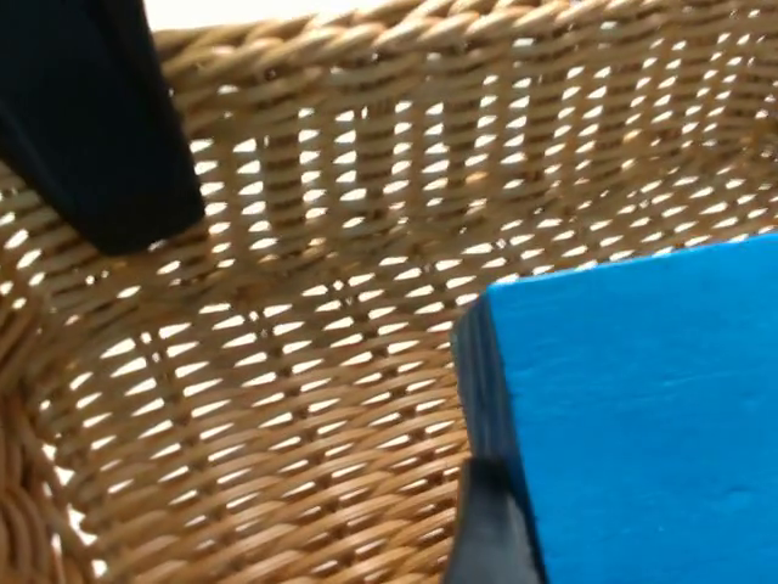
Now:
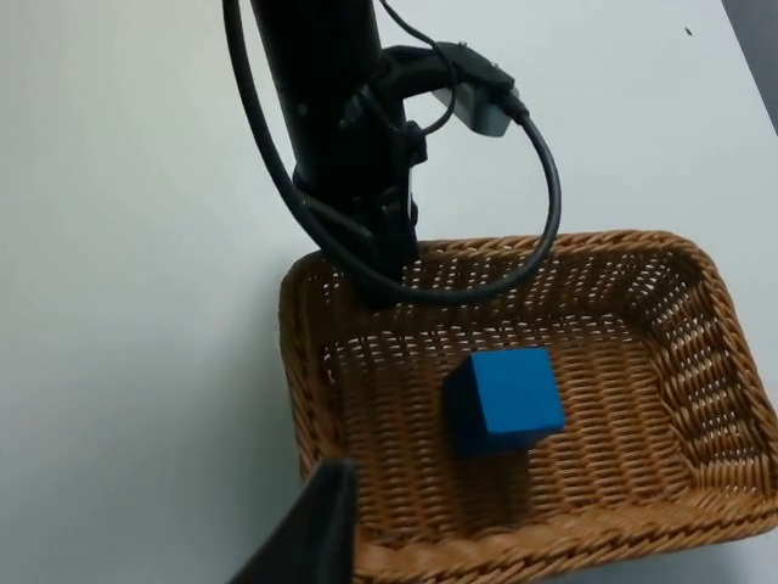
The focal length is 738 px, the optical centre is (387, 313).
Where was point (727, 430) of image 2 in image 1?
out of view
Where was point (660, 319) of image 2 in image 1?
out of view
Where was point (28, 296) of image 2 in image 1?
out of view
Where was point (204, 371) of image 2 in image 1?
out of view
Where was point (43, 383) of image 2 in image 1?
out of view
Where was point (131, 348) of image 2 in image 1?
out of view
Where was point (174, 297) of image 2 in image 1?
out of view
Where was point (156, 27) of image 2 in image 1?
out of view
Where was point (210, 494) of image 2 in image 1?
out of view
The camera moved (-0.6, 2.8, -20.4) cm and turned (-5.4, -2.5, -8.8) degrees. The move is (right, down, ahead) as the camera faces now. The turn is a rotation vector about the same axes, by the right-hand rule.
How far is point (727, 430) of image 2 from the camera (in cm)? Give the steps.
In image 1: out of view, so can't triangulate
Depth ≈ 48.9 cm
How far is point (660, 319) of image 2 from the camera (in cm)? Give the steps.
In image 1: out of view, so can't triangulate
Depth ≈ 54.1 cm
